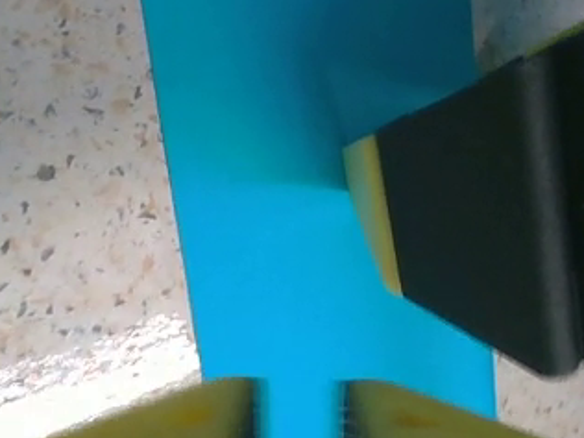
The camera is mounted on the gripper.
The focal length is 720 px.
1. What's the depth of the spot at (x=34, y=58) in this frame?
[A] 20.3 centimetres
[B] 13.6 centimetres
[B] 13.6 centimetres
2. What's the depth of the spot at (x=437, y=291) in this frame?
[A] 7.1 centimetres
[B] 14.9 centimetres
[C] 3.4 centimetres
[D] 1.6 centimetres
[B] 14.9 centimetres
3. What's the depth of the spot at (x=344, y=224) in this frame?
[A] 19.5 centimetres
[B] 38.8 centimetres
[A] 19.5 centimetres
